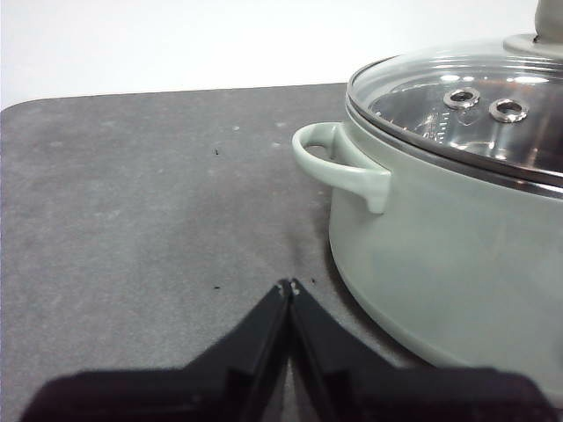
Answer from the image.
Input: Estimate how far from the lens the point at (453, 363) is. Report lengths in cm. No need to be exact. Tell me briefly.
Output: Roughly 21 cm.
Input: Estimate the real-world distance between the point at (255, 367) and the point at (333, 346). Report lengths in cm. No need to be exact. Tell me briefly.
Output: Roughly 2 cm.
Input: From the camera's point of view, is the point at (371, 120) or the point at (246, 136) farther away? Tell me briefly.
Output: The point at (246, 136) is farther.
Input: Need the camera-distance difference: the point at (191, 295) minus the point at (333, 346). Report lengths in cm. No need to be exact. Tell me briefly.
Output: 21 cm behind.
